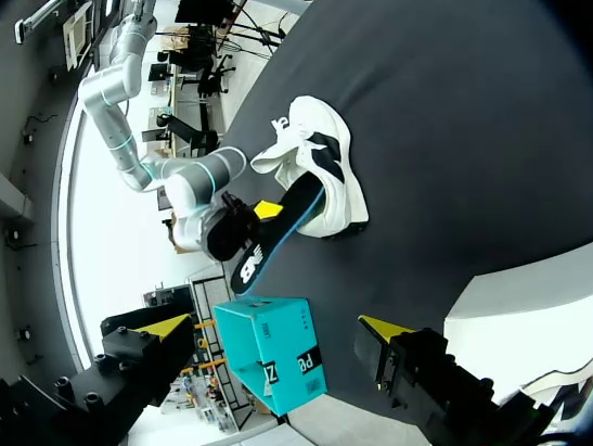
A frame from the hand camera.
From the camera, how far is the point at 87,271? Measure in centimeters. Digits only.
=> 209
What's the distance to the point at 236,391 from the camera position? Measure in centimeters. Digits only.
=> 289
the depth at the point at 243,45? Measure in centimeters. Digits only.
=> 240
I want to know how far the point at 398,387 is from the camera. Measure in centimeters. Digits only.
=> 6
How far does the point at 243,408 sit from the point at 243,45? Measure in centimeters. Digits only.
=> 552
Tell me the depth offset from the point at 345,118 to the point at 243,408. Measure in centimeters. Digits only.
=> 237
